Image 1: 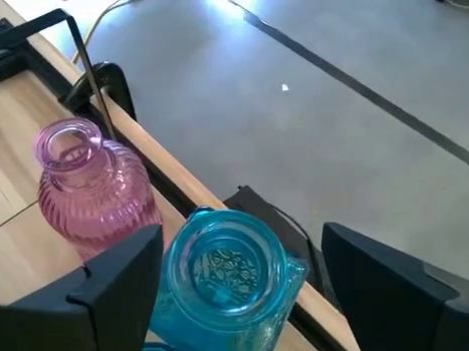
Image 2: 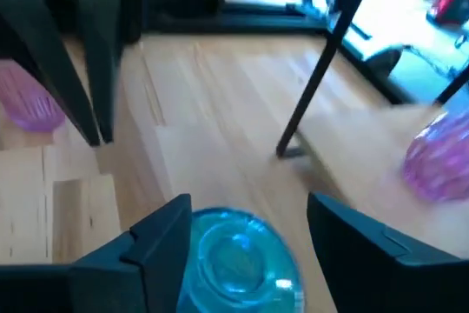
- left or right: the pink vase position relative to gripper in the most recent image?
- left
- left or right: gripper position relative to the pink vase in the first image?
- right
